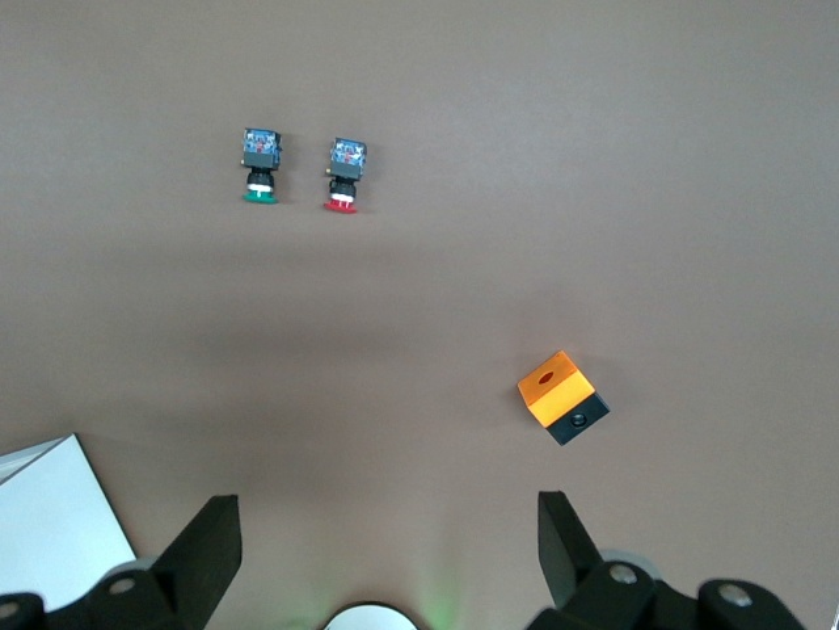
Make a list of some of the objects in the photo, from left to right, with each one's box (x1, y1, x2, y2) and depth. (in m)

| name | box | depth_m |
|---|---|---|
| white box | [0, 434, 135, 612] | 0.597 |
| orange and black block | [518, 352, 610, 445] | 0.574 |

